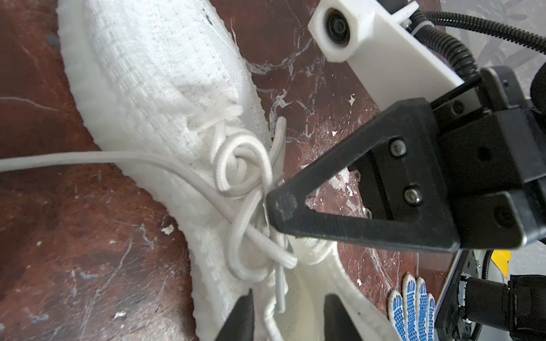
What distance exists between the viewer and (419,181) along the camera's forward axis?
121 millimetres

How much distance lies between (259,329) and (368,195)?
81mm

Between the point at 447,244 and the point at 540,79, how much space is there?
9.6 centimetres

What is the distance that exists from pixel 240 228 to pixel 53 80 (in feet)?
0.35

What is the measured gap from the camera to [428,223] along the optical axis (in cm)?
11.8

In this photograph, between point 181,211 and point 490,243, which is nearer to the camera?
point 490,243

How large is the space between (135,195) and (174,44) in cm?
7.6

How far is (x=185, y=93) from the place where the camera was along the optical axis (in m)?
0.14

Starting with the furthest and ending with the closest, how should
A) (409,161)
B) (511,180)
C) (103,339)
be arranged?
1. (103,339)
2. (409,161)
3. (511,180)

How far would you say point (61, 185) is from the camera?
13.4 centimetres

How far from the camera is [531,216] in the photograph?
98 mm

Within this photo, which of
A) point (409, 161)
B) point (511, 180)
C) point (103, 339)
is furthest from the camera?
point (103, 339)

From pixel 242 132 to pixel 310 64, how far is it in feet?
0.47

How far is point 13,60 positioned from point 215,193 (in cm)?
10.1

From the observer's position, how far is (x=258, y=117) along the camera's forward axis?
17.2cm

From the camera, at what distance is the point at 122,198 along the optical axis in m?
0.15

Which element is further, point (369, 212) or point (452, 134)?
point (369, 212)

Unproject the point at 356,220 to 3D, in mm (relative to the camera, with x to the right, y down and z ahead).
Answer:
(36, 20, 120)

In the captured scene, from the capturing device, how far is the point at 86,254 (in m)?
0.14

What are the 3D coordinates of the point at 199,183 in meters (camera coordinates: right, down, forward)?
(-0.032, 0.005, 0.126)

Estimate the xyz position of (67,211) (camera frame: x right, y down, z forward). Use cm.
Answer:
(-9.3, 1.7, 13.5)

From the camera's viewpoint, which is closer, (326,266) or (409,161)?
(409,161)

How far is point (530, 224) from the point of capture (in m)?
0.10
